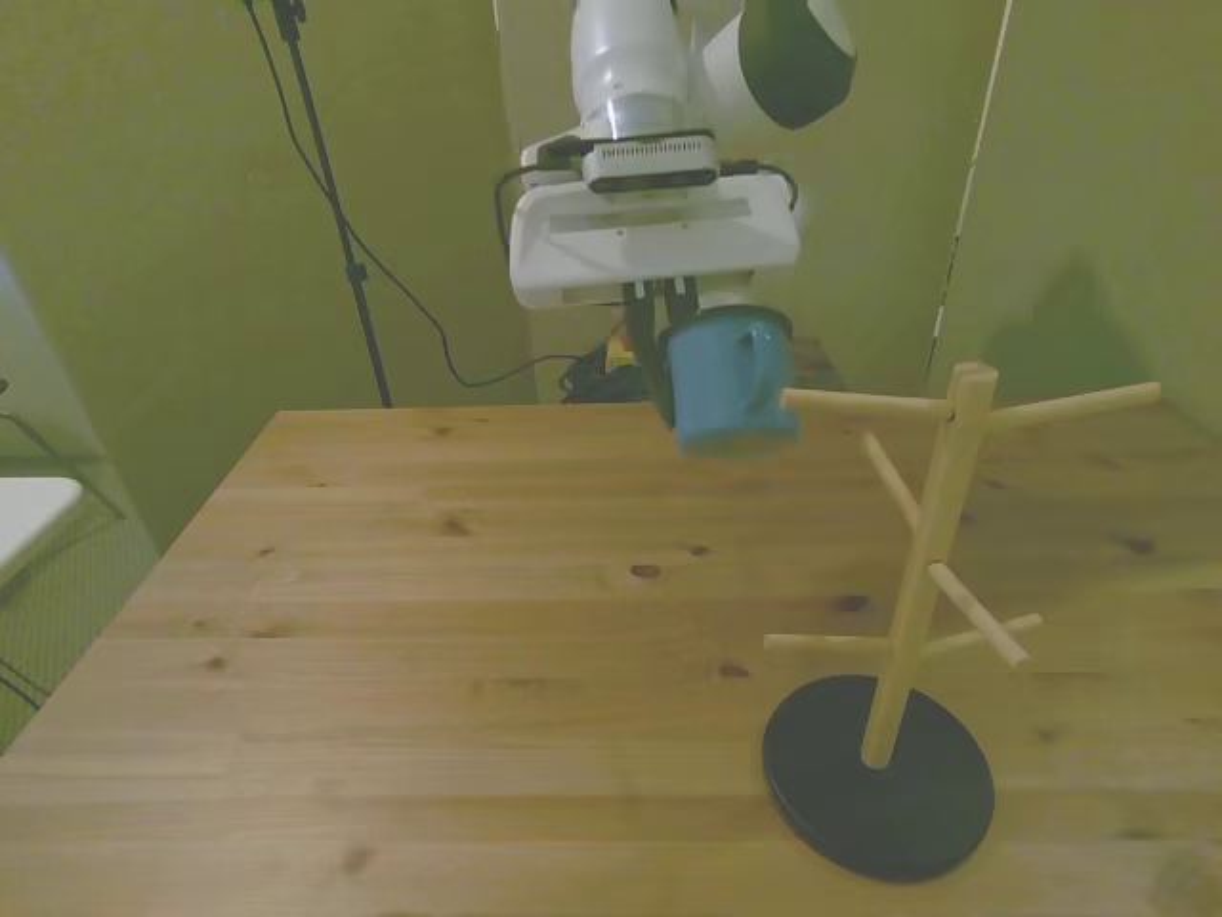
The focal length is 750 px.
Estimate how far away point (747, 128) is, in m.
0.566
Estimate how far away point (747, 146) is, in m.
0.581
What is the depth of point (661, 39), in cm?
53.2
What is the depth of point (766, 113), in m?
0.553
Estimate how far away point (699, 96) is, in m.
0.568
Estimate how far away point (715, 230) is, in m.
0.507
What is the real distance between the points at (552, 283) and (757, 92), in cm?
20.8
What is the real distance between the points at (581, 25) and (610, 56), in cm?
4.5
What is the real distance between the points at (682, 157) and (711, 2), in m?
0.295
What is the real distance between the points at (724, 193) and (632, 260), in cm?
8.4
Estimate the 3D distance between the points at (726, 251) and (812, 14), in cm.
17.6
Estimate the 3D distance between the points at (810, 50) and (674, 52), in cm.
9.5
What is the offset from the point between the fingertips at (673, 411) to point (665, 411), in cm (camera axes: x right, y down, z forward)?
-0.5, 0.0, -0.1
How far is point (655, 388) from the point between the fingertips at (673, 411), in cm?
2.0
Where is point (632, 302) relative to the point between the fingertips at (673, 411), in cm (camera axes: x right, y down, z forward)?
-2.6, -7.3, 1.2
